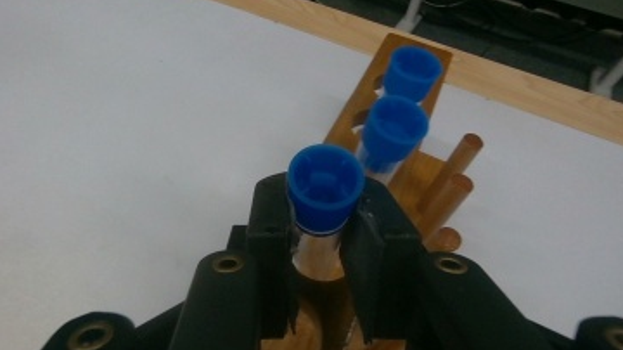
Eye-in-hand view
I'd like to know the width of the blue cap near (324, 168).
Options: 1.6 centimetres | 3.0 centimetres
1.6 centimetres
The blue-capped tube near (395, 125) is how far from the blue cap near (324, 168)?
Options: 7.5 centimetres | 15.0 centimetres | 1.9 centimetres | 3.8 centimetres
1.9 centimetres
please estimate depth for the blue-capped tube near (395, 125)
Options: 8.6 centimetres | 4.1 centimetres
8.6 centimetres
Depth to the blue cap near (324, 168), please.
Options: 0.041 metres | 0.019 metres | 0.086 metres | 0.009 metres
0.086 metres
